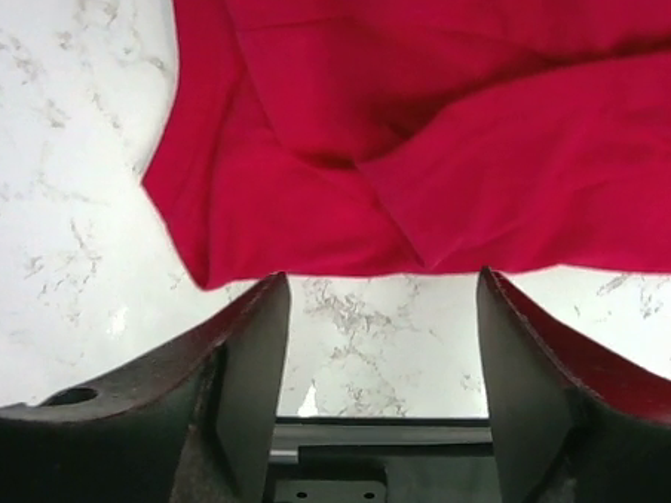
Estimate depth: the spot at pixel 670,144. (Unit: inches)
Around 8.5in.

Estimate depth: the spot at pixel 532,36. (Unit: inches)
Around 7.7in.

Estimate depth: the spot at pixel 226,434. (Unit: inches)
Around 3.7in.

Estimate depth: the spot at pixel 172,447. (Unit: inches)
Around 2.8in.

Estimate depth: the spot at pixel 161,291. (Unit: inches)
Around 11.2in.

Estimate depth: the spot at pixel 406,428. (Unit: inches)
Around 13.1in.

